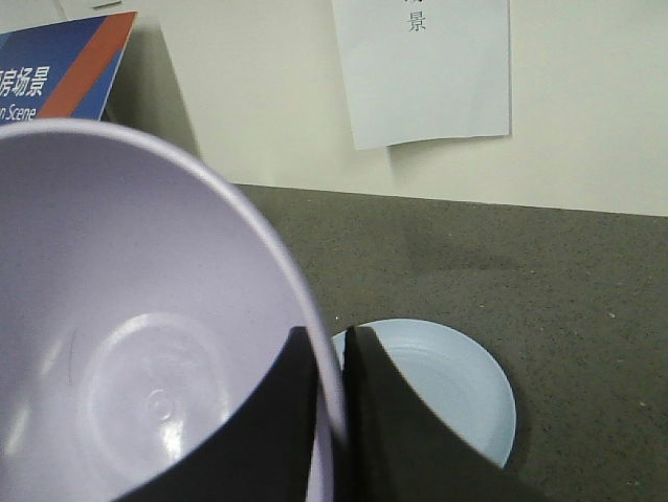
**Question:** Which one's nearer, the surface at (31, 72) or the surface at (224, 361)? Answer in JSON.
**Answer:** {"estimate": "surface at (224, 361)"}

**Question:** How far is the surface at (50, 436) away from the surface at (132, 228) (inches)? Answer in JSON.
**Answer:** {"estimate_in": 2.6}

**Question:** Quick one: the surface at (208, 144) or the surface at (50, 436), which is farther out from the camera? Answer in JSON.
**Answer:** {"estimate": "surface at (208, 144)"}

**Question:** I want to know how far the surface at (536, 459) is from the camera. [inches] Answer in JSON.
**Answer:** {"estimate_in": 17.2}

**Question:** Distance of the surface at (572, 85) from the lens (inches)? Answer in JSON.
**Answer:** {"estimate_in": 24.2}

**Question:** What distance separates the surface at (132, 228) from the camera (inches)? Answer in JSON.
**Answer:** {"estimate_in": 5.9}

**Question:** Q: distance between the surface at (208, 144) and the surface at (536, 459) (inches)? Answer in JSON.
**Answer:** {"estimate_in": 31.7}

